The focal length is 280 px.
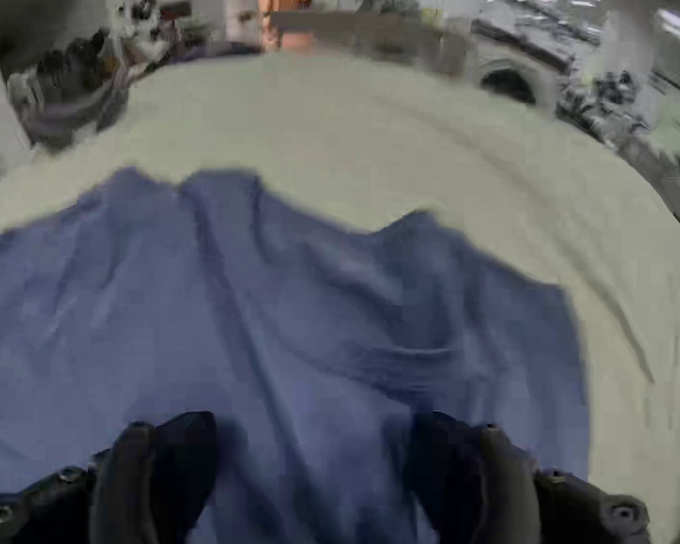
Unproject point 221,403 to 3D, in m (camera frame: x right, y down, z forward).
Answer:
(-0.050, 0.056, 0.101)

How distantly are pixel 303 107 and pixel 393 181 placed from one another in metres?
0.165

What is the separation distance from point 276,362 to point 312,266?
0.053 m

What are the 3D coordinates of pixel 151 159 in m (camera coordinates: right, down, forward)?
(-0.173, -0.110, 0.205)

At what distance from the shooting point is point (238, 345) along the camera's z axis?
116 millimetres

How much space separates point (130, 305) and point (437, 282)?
0.167 m

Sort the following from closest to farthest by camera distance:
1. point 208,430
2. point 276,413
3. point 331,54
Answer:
point 208,430
point 276,413
point 331,54

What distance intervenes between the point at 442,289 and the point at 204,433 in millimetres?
127

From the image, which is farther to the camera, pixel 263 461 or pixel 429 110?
pixel 429 110

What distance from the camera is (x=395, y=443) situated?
9.4 cm

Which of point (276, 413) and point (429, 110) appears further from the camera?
point (429, 110)

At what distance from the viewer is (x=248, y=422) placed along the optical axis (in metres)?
0.099

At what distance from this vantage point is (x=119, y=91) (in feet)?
0.806

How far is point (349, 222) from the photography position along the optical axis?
0.570ft

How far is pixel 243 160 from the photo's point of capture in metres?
0.206

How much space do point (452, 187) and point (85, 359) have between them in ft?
0.922

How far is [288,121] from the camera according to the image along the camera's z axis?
258mm

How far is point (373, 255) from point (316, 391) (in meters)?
0.079

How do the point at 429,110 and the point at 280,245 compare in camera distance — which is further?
the point at 429,110

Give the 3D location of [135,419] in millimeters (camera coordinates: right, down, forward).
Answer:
(-92, 67, 89)

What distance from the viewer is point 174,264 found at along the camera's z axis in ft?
0.457

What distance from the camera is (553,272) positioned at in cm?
17.4

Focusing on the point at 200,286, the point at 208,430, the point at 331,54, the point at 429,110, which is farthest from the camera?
the point at 331,54
